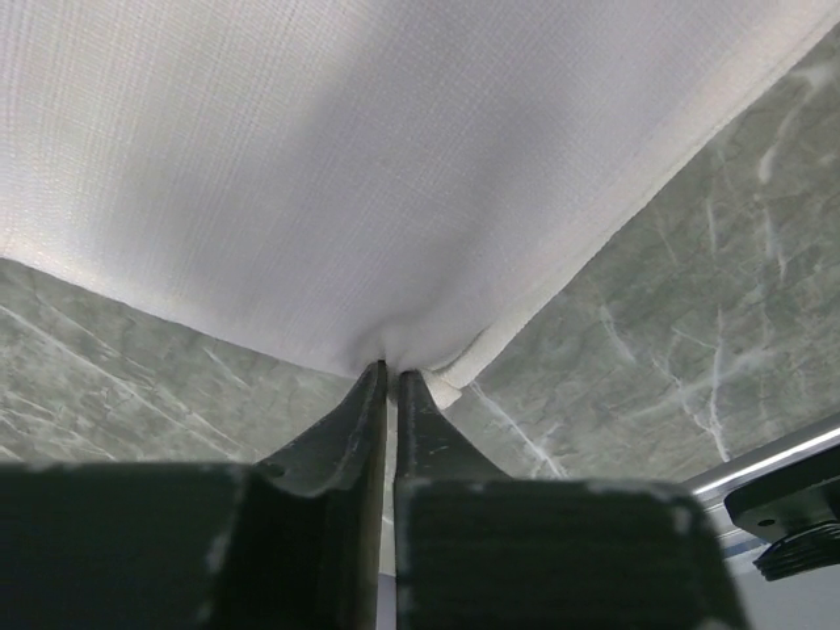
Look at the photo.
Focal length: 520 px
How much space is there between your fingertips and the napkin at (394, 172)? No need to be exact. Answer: approximately 0.06 meters
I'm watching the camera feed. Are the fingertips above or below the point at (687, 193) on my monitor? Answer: below
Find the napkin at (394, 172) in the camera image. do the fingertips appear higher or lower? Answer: lower
